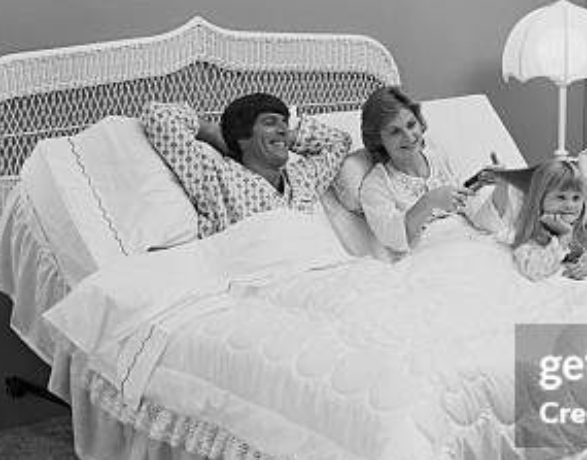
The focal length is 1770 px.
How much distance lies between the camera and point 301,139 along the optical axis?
5.53 meters

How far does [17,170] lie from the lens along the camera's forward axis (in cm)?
557

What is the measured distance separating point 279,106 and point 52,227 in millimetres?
776

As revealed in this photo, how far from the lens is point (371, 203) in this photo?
211 inches

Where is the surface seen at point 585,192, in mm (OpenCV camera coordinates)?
(865, -110, 5203)

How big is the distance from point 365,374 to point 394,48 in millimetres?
2491

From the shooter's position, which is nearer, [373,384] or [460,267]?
[373,384]

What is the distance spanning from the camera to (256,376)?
4.41 m

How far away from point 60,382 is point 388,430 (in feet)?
5.00

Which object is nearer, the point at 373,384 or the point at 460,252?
the point at 373,384

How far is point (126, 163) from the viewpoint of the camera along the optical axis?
5.30 m

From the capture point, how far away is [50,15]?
557 centimetres

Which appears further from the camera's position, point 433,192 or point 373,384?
point 433,192

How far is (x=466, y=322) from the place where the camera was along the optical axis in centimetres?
446

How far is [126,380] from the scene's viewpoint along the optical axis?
4.79m

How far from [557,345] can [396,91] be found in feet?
4.24

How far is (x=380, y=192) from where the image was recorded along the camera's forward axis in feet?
17.7

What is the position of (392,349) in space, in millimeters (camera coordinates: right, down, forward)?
(234, 283, 4186)

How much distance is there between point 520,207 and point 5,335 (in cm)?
167

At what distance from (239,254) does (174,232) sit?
239 mm

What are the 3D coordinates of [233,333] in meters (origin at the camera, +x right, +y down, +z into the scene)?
(-0.15, 0.26, 4.55)
